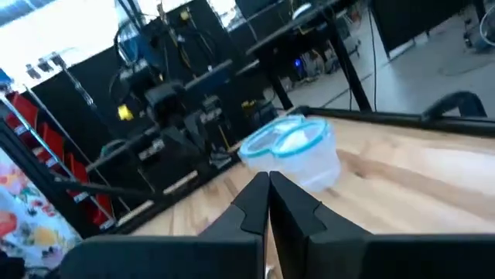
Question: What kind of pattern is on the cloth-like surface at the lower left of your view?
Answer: It has a colorful, flowery-looking print on a pale background.

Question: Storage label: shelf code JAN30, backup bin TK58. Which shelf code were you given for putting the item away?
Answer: The shelf code is JAN30.

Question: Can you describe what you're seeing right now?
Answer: I see a tilted view of a workshop-like room, with clear blue-rimmed containers on a light wooden tabletop, dark equipment behind them, and my black gripper at the bottom.

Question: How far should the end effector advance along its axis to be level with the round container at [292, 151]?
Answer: Roughly 26.3 cm.

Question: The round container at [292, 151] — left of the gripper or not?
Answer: No.

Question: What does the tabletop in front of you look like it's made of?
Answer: It looks like it's made of light-colored wood.

